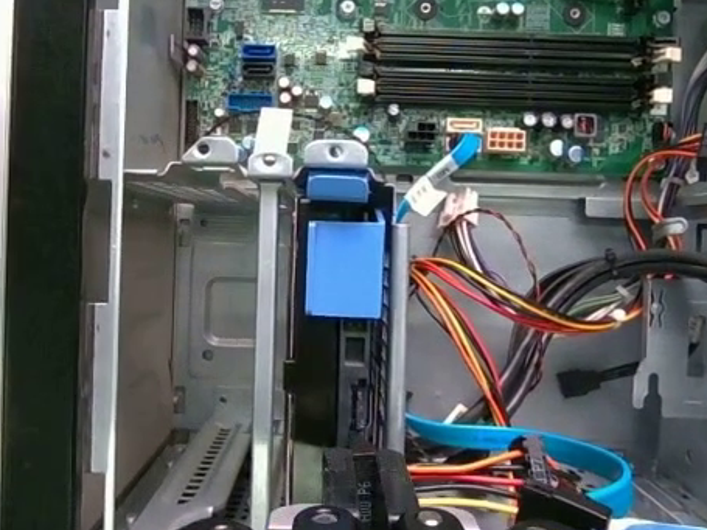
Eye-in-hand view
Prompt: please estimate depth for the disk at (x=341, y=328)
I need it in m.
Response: approx. 0.173 m

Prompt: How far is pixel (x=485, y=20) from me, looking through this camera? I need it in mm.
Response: approx. 305 mm

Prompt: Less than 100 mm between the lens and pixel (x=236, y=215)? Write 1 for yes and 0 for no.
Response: 0

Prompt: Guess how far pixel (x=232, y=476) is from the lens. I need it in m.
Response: approx. 0.241 m

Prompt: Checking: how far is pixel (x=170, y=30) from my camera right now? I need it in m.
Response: approx. 0.278 m

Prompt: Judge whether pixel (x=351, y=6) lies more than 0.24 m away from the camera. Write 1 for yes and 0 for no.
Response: 1

